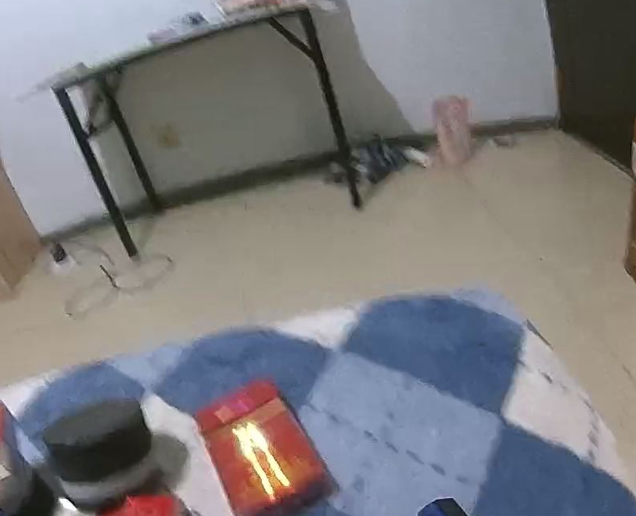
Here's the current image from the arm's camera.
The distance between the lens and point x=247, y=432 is 1.0ft.
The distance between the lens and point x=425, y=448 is 0.9ft.
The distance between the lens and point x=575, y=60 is 6.3ft.
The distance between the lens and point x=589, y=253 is 4.6ft.
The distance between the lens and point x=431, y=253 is 5.2ft.
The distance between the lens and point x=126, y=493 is 0.9ft.
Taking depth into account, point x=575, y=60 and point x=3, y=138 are 8.4ft apart.
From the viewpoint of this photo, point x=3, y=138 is 6.3ft away.
